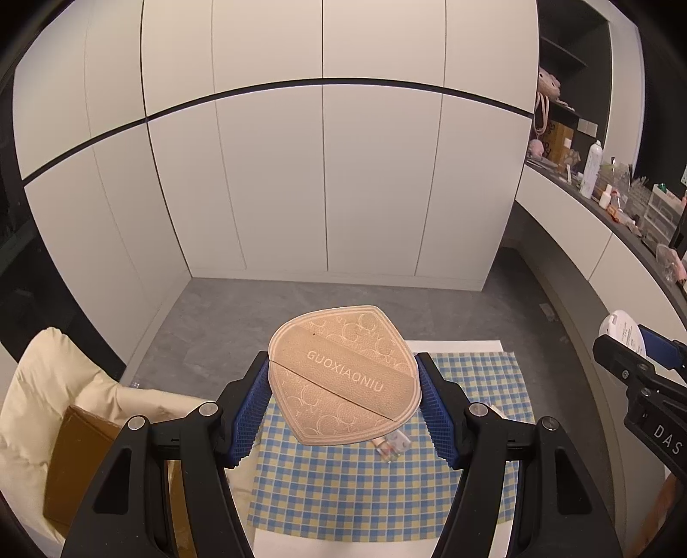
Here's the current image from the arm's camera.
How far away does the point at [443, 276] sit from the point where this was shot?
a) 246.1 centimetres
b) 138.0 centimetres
b
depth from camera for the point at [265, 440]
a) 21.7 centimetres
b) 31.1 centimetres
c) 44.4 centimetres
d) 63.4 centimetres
c
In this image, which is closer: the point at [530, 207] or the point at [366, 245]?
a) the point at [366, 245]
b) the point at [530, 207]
b
